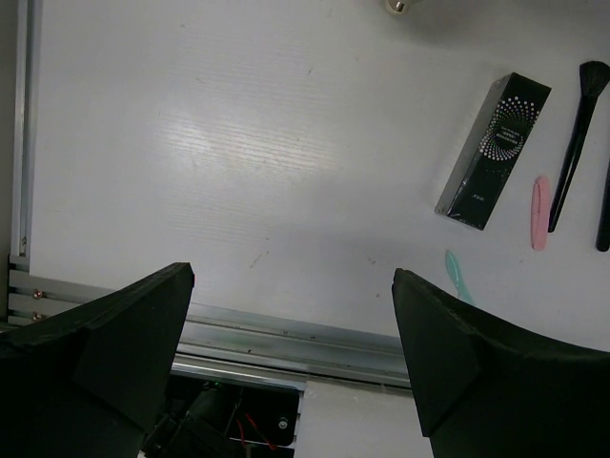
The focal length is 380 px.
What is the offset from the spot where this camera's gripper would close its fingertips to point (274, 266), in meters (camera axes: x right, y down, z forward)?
(-0.029, 0.022, 0.271)

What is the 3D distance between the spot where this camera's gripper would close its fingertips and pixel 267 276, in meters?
0.278

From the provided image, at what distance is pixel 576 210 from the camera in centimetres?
39.9

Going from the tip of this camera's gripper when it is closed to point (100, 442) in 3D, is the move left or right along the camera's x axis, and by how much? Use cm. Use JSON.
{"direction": "left", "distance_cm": 4.2}

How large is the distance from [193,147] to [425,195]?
0.255 metres

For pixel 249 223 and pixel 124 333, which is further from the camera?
pixel 249 223

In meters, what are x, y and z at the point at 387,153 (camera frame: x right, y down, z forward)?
(0.088, -0.084, 0.398)

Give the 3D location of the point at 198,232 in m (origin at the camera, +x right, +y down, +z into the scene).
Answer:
(-0.119, 0.000, 0.418)

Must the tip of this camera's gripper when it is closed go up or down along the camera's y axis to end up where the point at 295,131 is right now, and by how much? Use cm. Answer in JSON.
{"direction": "up", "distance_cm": 12.4}

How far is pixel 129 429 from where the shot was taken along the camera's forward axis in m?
0.100

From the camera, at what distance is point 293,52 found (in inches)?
15.23

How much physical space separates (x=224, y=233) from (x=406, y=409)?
0.957 ft

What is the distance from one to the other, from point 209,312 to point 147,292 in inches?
13.21

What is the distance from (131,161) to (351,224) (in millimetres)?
251

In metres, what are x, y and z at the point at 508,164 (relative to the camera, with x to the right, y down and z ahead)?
(0.194, -0.065, 0.354)

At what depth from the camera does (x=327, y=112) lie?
1.293 ft

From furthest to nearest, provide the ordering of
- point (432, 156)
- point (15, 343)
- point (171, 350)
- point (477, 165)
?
point (432, 156), point (477, 165), point (171, 350), point (15, 343)

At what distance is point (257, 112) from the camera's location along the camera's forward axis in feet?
1.302

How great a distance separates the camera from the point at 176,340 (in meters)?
0.137

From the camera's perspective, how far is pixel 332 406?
43.3 cm

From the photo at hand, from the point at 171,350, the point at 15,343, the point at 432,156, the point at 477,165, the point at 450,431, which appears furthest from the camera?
the point at 432,156

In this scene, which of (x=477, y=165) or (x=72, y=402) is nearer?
(x=72, y=402)

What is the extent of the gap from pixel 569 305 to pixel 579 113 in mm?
208

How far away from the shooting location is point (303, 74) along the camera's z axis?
390mm

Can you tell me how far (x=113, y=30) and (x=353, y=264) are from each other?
1.173 ft

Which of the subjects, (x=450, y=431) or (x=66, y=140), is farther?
(x=66, y=140)

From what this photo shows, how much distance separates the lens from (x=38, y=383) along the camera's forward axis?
0.066 m
